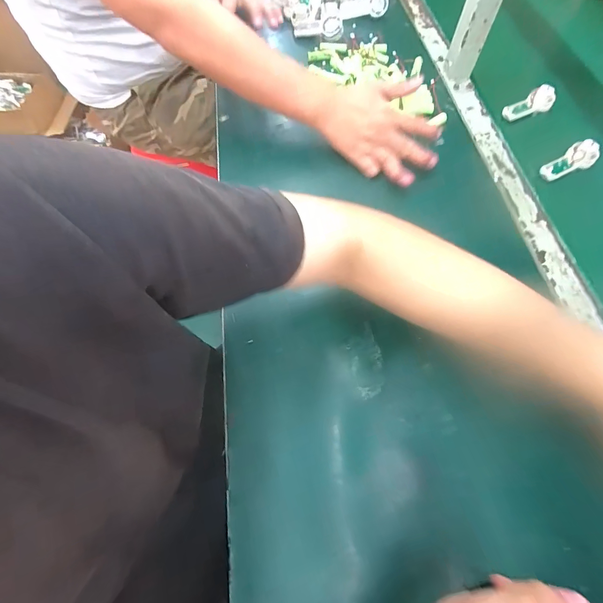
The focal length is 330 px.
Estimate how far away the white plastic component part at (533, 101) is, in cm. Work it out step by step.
Opposite edges: (504, 119), (555, 89)
Physical span ≈ 9.7 cm
Apparent span = √((555 - 504)² + (119 - 89)²) = 59 px
Distance = focal length × physical span / apparent span = 330 × 9.7 / 59 = 54.3 cm
